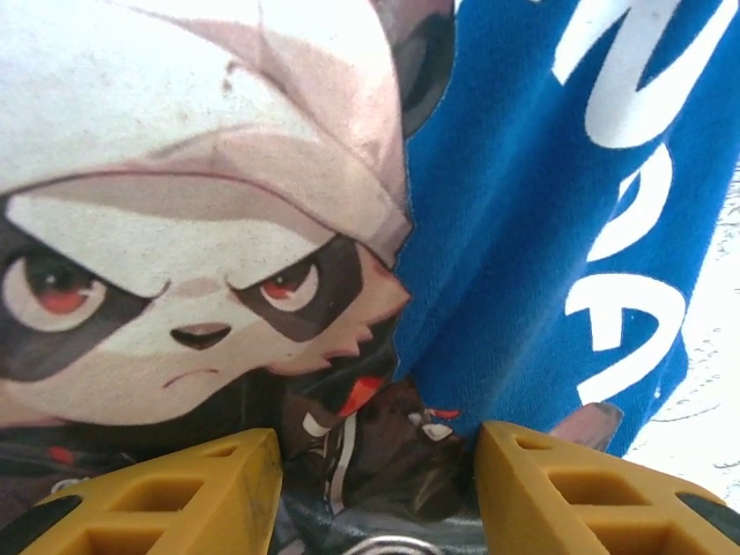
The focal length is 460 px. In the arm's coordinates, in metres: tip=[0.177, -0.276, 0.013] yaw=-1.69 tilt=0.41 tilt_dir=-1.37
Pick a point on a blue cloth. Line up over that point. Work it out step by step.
Blue cloth: pixel (523, 156)
Where the gripper would land: (374, 447)
Gap right in the image ~ 0.025 m
Gap up in the image ~ 0.056 m
Image right, in the arm's axes = (cos(yaw), sin(yaw)) = (cos(-1.69), sin(-1.69)) = (-0.119, -0.993)
Image up, in the arm's axes = (-sin(yaw), cos(yaw)) = (0.993, -0.119)
Move = gap right * image right + gap up * image up = 0.025 * (-0.119, -0.993) + 0.056 * (0.993, -0.119) = (0.053, -0.031) m
Target = tip + move = (0.177, -0.276) + (0.053, -0.031) = (0.230, -0.307) m
Distance to move = sqrt(0.053**2 + (-0.031)**2) = 0.061 m
Lined up to begin with (within 0.02 m)? 0.061 >= 0.02, so no
